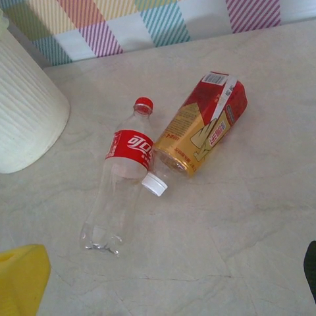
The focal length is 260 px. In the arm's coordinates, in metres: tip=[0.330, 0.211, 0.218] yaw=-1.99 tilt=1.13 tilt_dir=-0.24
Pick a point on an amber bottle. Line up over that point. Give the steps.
Amber bottle: pixel (198, 132)
Spot straight below the gripper: (252, 312)
Gap right in the image ≈ -0.023 m
Gap up in the image ≈ 0.189 m
Image right, in the arm's axes = (cos(yaw), sin(yaw)) = (cos(-1.99), sin(-1.99)) = (-0.407, -0.913)
Image up, in the arm's axes = (-sin(yaw), cos(yaw)) = (0.913, -0.407)
Move = gap right · image right + gap up · image up = -0.023 · (-0.407, -0.913) + 0.189 · (0.913, -0.407) = (0.182, -0.056) m
Target = tip + move = (0.330, 0.211) + (0.182, -0.056) = (0.512, 0.155) m
Length of the move = √(0.182² + (-0.056)²) = 0.190 m
Lined up already (within 0.02 m)? 0.190 ≥ 0.02, so no
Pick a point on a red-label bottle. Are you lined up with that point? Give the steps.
Red-label bottle: pixel (123, 178)
Spot straight below the gripper: (252, 312)
Gap right in the image ≈ -0.130 m
Gap up in the image ≈ 0.154 m
Image right, in the arm's axes = (cos(yaw), sin(yaw)) = (cos(-1.99), sin(-1.99)) = (-0.407, -0.913)
Image up, in the arm's axes = (-sin(yaw), cos(yaw)) = (0.913, -0.407)
Move = gap right · image right + gap up · image up = -0.130 · (-0.407, -0.913) + 0.154 · (0.913, -0.407) = (0.194, 0.056) m
Target = tip + move = (0.330, 0.211) + (0.194, 0.056) = (0.524, 0.267) m
Length of the move = √(0.194² + 0.056²) = 0.202 m
Lined up (within 0.02 m)? 0.202 ≥ 0.02, so no
